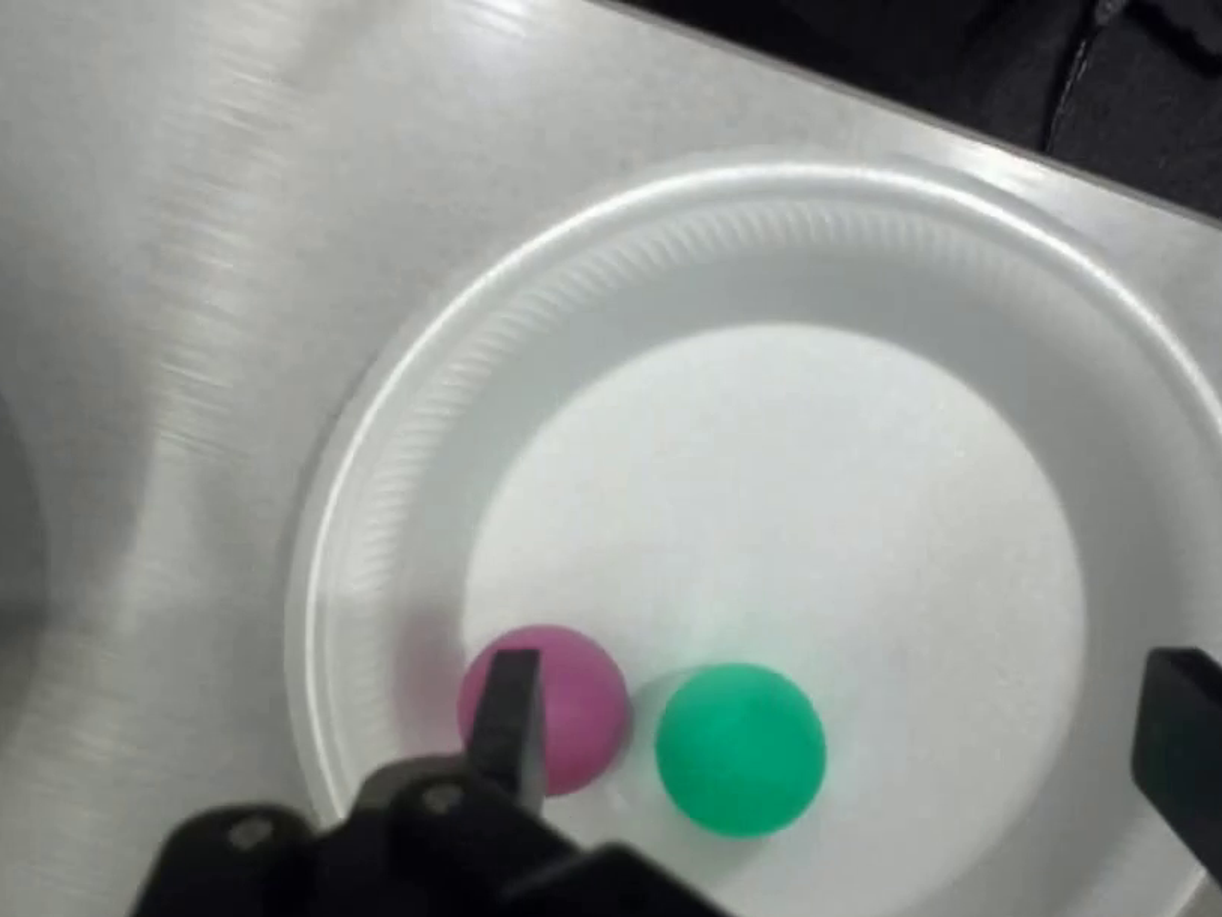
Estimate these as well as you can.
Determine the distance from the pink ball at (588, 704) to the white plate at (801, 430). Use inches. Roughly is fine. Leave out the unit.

3

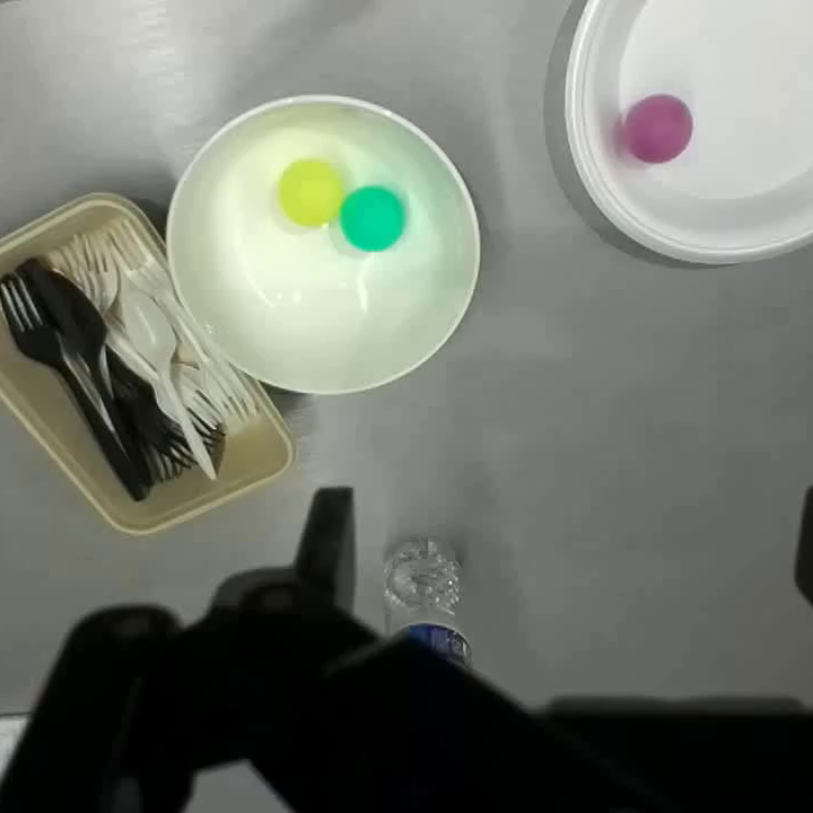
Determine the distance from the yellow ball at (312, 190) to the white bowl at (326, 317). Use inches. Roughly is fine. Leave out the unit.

3

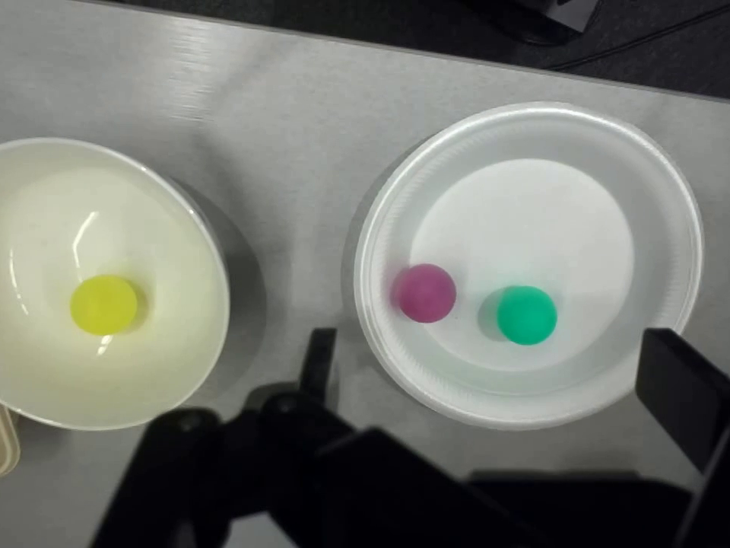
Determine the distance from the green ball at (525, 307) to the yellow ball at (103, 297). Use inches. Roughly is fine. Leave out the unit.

11

